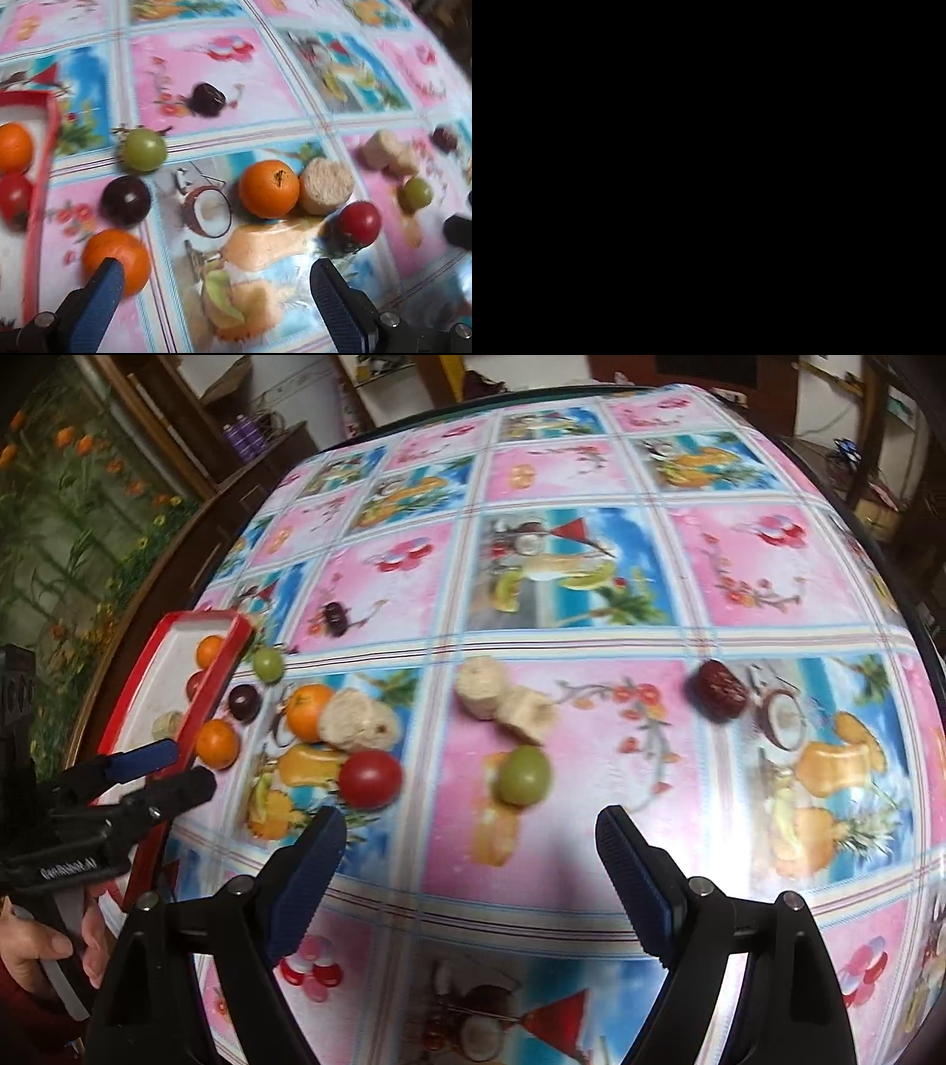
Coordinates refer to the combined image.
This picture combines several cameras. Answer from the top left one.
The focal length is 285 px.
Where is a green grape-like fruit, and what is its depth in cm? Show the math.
Location: (144, 149)
Opposite edges: (123, 142), (165, 160)
Apparent size = √((165 - 123)² + (160 - 142)²) = 46 px
Real size ≈ 2.7 cm
Depth = focal length × real size / apparent size = 285 × 2.7 / 46 = 16.7 cm
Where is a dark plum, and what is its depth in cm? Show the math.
Location: (125, 201)
Opposite edges: (107, 183), (143, 220)
Apparent size = √((143 - 107)² + (220 - 183)²) = 52 px
Real size ≈ 2.8 cm
Depth = focal length × real size / apparent size = 285 × 2.8 / 52 = 15.3 cm
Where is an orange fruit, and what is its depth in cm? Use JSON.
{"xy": [11, 147], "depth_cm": 13.9}
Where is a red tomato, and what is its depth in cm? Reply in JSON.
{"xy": [12, 196], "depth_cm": 12.8}
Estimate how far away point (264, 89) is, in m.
0.220
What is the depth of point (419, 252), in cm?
17.5
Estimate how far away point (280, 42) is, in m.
0.254
